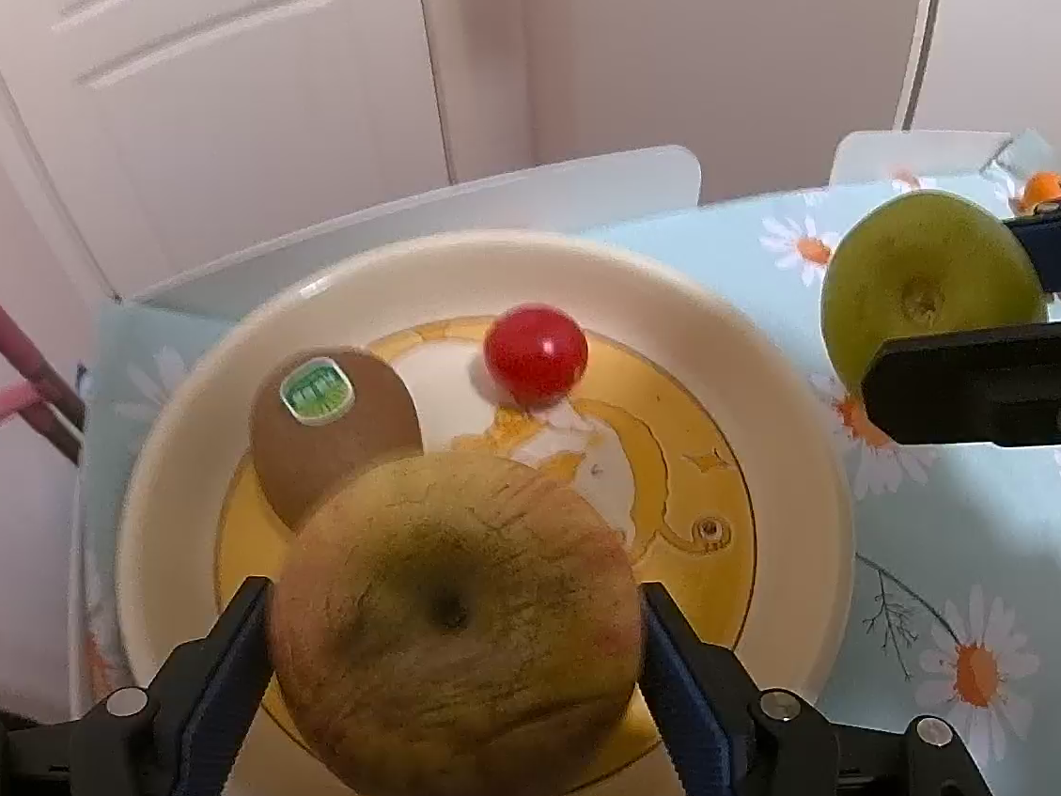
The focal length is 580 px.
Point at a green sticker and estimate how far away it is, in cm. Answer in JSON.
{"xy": [317, 390], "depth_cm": 15.0}
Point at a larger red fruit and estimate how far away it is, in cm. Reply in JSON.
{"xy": [536, 348], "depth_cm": 17.1}
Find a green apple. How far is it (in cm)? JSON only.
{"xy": [928, 263], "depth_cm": 7.3}
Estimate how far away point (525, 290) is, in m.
0.20
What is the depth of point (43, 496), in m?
0.71
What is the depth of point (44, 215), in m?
0.83
